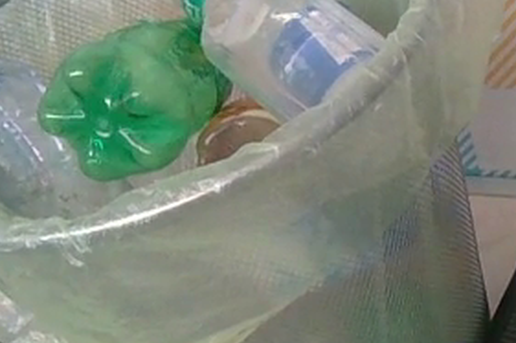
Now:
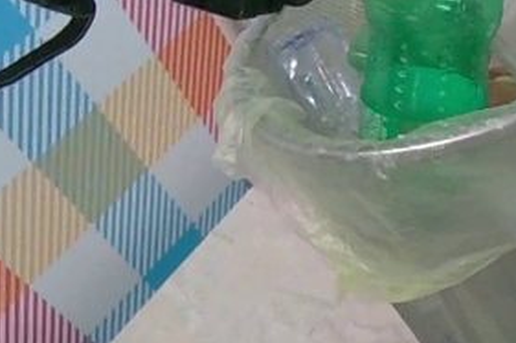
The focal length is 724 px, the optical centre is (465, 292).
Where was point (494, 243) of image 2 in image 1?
[245, 315]
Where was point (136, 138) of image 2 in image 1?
out of view
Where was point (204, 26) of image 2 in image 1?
out of view
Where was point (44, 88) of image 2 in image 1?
out of view
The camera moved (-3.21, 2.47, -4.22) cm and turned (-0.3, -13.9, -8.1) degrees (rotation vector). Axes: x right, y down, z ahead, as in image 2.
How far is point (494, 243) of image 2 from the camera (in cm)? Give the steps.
Same point in image 1: (245, 315)
Lens distortion: small
Without the rotation = (245, 315) rotated by (0.3, 13.9, 8.1) degrees = (426, 293)
Disparity in x = 426 - 494 = -68 px
Pixels from centre = 426 - 465 = -39 px
Depth = (focal length * move right - pixels from centre * move ahead) / disparity = (724 * (-3.21) - (-39) * (-4.22)) / (-68) = (-2324.04 - 164.58) / (-68) = -2488.62 / (-68) = 36.6 cm
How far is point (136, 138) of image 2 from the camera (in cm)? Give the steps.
Same point in image 1: out of view, so can't triangulate
Depth by eye: about 78.0 cm
